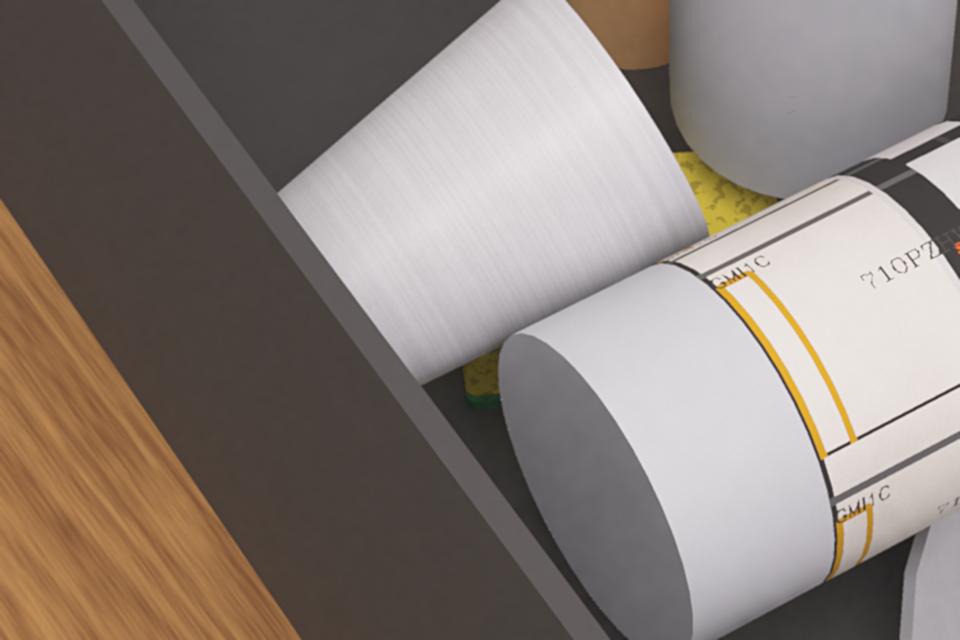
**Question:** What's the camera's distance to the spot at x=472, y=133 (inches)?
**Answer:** 33.5 inches

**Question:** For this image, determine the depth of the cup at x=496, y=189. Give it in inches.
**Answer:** 33.4 inches

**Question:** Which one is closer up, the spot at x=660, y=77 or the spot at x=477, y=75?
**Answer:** The spot at x=477, y=75

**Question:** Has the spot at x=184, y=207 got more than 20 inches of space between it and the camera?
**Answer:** Yes

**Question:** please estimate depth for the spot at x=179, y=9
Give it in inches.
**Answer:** 42.0 inches

